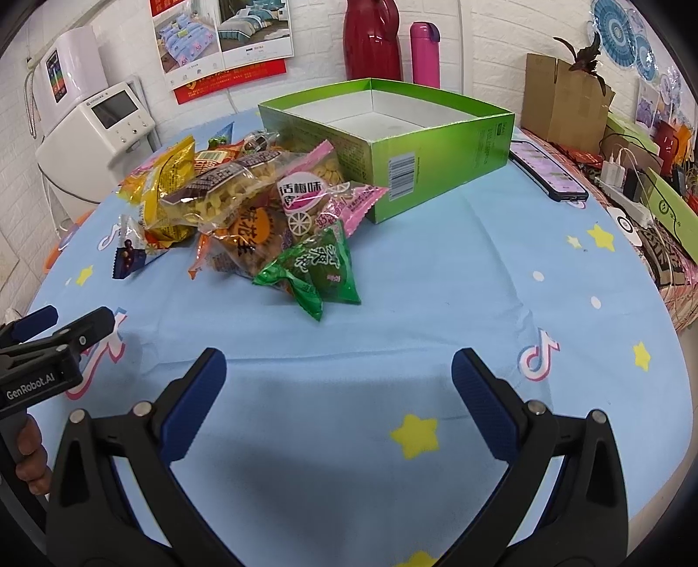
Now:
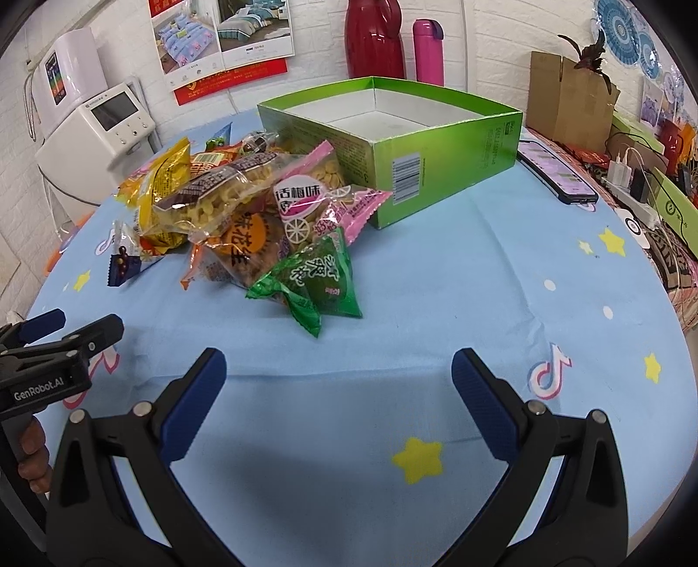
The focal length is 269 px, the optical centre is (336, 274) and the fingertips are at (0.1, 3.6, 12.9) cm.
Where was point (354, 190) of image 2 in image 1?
[353, 186]
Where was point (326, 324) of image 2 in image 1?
[327, 310]
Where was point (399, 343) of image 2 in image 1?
[396, 327]
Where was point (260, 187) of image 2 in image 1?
[265, 183]
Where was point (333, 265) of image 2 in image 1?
[334, 254]
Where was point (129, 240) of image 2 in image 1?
[134, 233]
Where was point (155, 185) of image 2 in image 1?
[160, 181]
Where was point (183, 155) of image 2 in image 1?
[188, 153]
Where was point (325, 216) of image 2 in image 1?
[326, 211]
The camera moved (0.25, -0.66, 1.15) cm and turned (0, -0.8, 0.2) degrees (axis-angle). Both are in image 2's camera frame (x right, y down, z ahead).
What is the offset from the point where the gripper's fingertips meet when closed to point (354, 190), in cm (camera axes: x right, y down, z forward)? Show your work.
In image 1: (353, 186)
Lens distortion: small
With the camera's turn undone = (353, 186) rotated by (0, 0.8, -0.2) degrees = (356, 186)
Disparity in y = 186 - 190 = -4 px, too small to triangulate
Depth ≈ 16.8 cm
Right of the camera ≈ 1.2 cm
Down from the camera ≈ -5.4 cm
From the fingertips = (right, down, depth) - fingertips = (1.2, -5.4, 16.8) - (0.1, 3.6, 12.9) = (1.1, -9.0, 3.9) cm
Between the fingers? no
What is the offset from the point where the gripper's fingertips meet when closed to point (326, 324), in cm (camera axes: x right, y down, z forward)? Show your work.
In image 1: (327, 310)
Lens distortion: small
With the camera's turn undone = (327, 310) rotated by (0, 0.8, -0.2) degrees = (331, 310)
Disparity in y = 310 - 324 = -14 px
Pixels from centre = 310 - 274 = 36 px
Depth = (focal length * move down - pixels from centre * move ahead) / disparity = (269 * (-0.66) - 36 * 1.15) / (-14) = (-177.54 - 41.4) / (-14) = -218.94 / (-14) = 15.6 cm
Right of the camera = (x - centre x) * depth / focal length = (326 - 336) * 15.6 / 269 = -0.6 cm
Down from the camera = (y - centre y) * depth / focal length = (324 - 274) * 15.6 / 269 = 2.9 cm
From the fingertips = (right, down, depth) - fingertips = (-0.6, 2.9, 15.6) - (0.1, 3.6, 12.9) = (-0.7, -0.7, 2.7) cm
Between the fingers? no
